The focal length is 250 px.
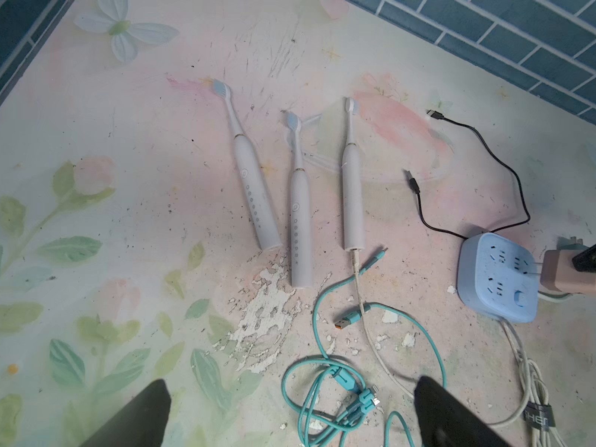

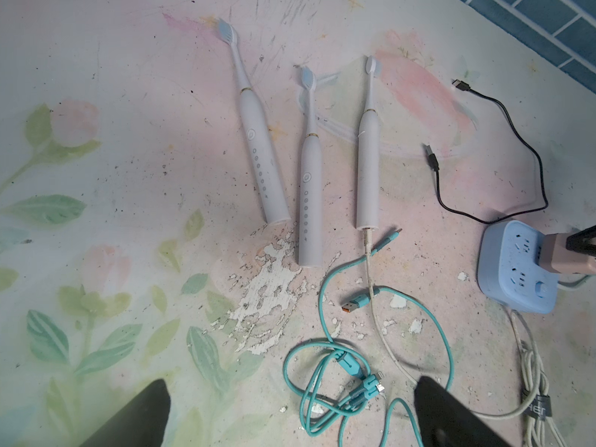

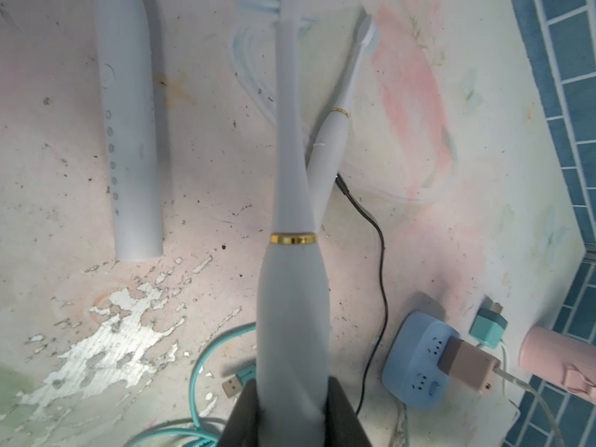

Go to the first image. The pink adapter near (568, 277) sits 263 millimeters from the camera.
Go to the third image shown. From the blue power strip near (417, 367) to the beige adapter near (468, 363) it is 54 millimeters.
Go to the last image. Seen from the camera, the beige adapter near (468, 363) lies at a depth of 268 millimeters.
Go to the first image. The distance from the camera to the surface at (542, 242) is 398 millimeters.
